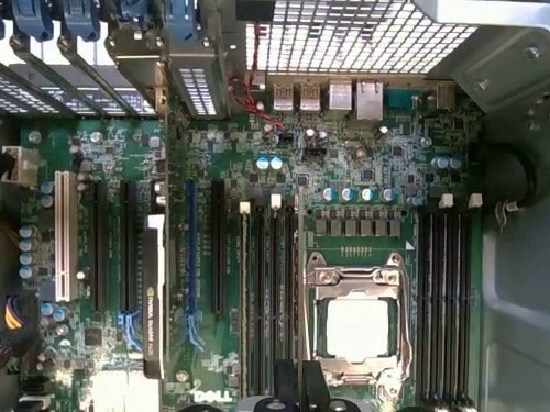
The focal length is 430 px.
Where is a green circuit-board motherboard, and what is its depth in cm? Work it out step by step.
Location: (241, 244)
Endpoints: (36, 292), (479, 255)
Size in the image = sqrt((479 - 36)**2 + (292 - 255)**2) = 445 px
Physical size ~ 30.8 cm
Distance from the camera = focal length * physical size / size in the image = 430 * 30.8 / 445 = 29.8 cm
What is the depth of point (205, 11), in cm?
18.1
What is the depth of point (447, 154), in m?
0.30
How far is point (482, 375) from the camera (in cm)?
30.7
